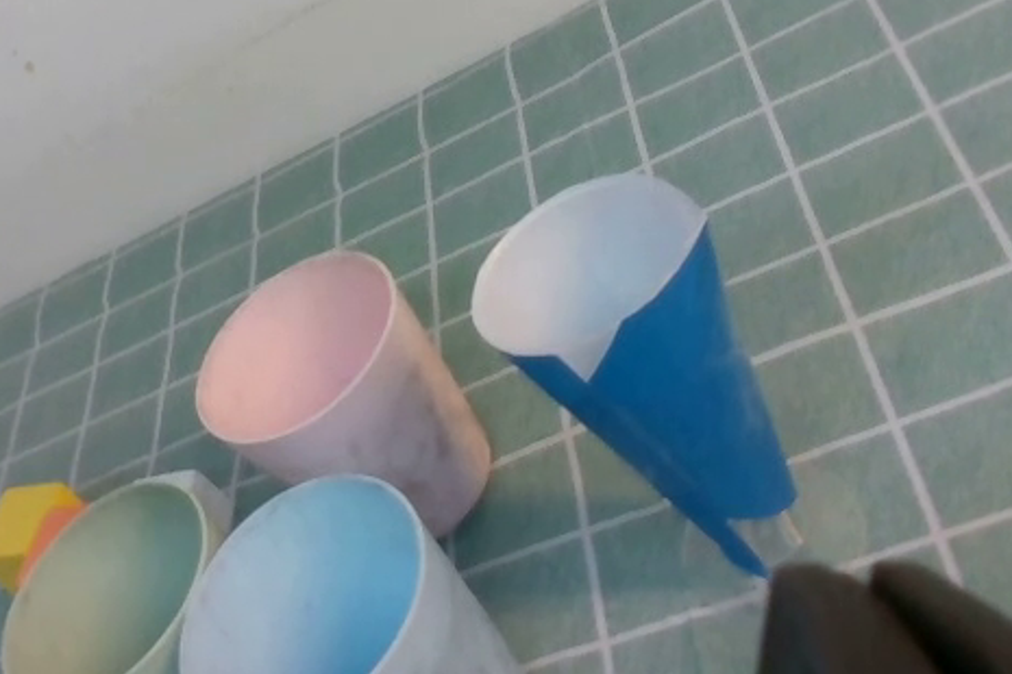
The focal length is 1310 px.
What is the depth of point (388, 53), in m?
0.621
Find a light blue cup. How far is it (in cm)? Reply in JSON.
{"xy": [340, 648], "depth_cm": 38.7}
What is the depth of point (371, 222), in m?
0.567
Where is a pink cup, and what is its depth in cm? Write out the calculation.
Location: (325, 377)
Endpoints: (237, 309), (487, 476)
Span in the image = √((487 - 237)² + (476 - 309)²) = 301 px
True span ≈ 10.4 cm
Distance = focal length × true span / span in the image = 1310 × 10.4 / 301 = 45.3 cm
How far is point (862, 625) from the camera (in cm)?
9.8
